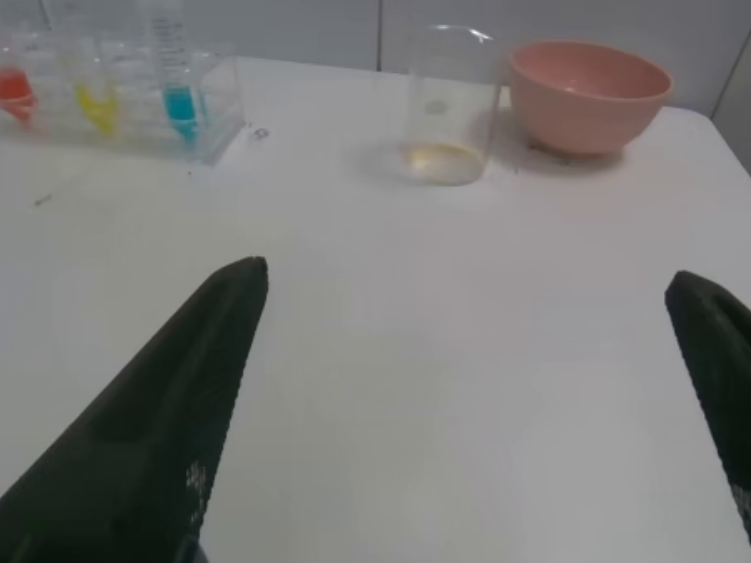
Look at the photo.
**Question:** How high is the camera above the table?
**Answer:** 23.6 centimeters

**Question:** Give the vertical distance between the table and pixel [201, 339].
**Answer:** 16.7 centimeters

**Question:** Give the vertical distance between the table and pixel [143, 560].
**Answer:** 16.2 centimeters

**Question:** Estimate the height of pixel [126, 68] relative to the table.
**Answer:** 6.2 centimeters

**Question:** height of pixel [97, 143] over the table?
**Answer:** 0.0 centimeters

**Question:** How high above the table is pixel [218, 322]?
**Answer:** 16.6 centimeters

